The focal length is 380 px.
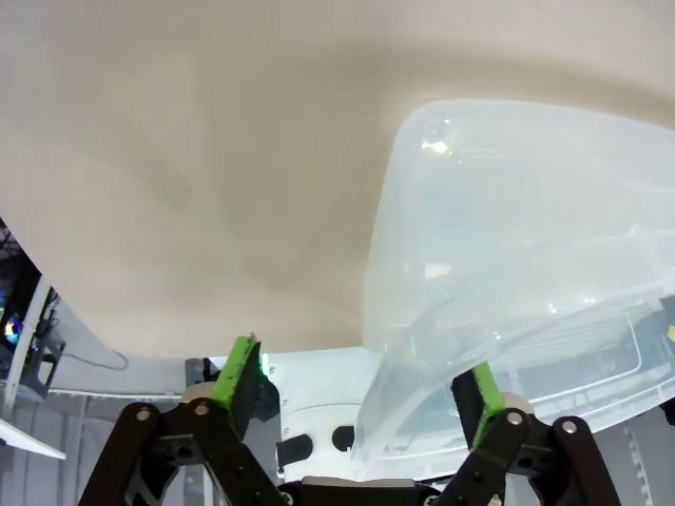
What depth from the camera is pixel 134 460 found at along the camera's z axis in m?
0.079

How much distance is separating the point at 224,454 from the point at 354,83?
0.405ft

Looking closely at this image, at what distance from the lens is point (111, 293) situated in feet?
0.674

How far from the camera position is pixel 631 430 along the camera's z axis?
2199 millimetres

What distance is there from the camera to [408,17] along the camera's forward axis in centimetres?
10.7

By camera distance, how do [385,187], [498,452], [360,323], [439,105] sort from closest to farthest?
[498,452], [439,105], [385,187], [360,323]

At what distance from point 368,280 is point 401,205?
0.190 ft

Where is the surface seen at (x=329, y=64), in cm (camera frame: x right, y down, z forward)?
(-0.3, -6.6, 11.9)

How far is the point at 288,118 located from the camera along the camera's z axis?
0.134 meters

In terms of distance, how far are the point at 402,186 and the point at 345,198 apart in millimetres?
26

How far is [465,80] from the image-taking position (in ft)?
0.414

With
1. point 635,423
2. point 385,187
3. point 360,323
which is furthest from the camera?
point 635,423

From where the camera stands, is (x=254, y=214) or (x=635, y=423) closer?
(x=254, y=214)

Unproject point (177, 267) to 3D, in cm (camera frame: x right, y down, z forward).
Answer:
(-8.5, 0.5, 19.2)

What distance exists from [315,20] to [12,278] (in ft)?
5.878

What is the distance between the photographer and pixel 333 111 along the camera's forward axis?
0.438 ft

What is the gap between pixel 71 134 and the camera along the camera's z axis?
0.406ft

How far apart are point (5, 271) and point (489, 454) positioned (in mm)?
1879

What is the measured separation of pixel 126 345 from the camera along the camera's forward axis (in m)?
0.256

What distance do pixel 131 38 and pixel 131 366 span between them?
2575mm

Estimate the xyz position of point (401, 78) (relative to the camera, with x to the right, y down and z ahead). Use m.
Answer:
(0.023, -0.064, 0.125)

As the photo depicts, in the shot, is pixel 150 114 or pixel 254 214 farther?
pixel 254 214

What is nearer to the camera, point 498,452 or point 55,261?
point 498,452
